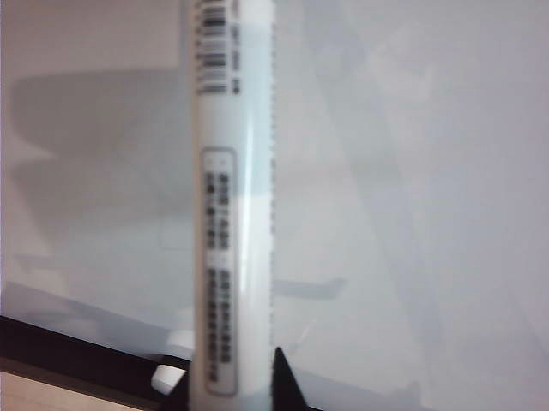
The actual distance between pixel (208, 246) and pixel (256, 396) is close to 3.1 centimeters.
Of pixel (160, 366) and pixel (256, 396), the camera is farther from pixel (160, 366).
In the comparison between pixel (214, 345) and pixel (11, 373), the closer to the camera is pixel (214, 345).
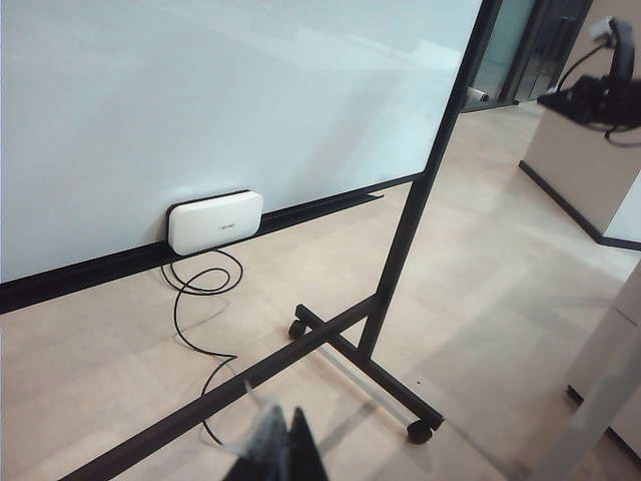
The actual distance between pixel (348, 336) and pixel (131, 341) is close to 65.4 centimeters.
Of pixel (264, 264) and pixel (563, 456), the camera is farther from pixel (264, 264).
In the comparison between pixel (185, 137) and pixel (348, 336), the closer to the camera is pixel (185, 137).
